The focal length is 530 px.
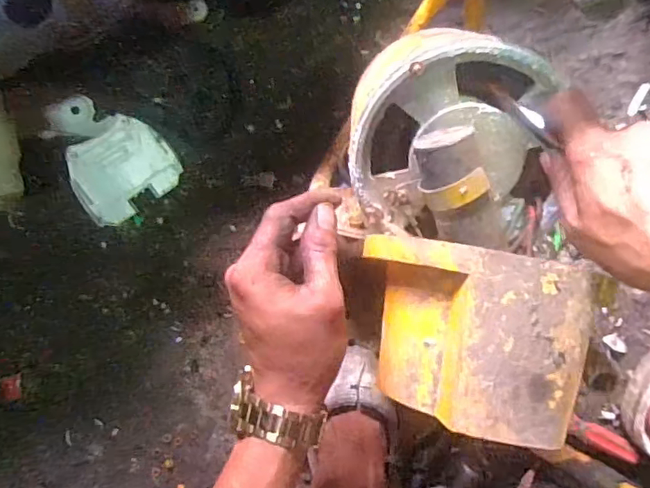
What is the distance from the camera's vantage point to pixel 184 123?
594mm

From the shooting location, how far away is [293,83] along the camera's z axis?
0.611 metres

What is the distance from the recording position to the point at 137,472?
0.604 metres

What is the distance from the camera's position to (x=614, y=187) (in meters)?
0.268

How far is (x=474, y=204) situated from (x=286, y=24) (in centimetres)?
36.6

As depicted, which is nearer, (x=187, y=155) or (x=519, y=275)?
(x=519, y=275)

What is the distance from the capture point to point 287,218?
1.064 feet

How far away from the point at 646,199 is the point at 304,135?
0.418m

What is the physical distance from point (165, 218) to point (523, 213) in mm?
385

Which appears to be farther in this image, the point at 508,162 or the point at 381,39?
the point at 381,39

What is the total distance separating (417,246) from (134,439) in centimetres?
45.5

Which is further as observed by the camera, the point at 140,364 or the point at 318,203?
the point at 140,364

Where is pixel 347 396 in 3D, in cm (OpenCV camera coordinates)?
(2.0, 13.7, 49.1)

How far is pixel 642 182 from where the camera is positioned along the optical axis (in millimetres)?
264

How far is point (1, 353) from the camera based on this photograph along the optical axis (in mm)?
604

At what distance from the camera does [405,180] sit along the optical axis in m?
0.385

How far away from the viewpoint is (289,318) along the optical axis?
0.299m

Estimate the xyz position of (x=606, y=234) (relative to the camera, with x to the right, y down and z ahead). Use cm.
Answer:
(14.1, -0.5, 27.3)

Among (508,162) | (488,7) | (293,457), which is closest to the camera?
(293,457)

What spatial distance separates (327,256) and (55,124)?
0.403 meters

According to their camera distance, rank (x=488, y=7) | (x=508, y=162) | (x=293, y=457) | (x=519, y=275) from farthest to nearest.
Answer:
(x=488, y=7) > (x=508, y=162) > (x=293, y=457) > (x=519, y=275)

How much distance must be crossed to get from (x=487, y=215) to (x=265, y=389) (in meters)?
0.179

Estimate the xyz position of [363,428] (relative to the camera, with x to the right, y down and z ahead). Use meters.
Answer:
(0.034, 0.164, 0.486)
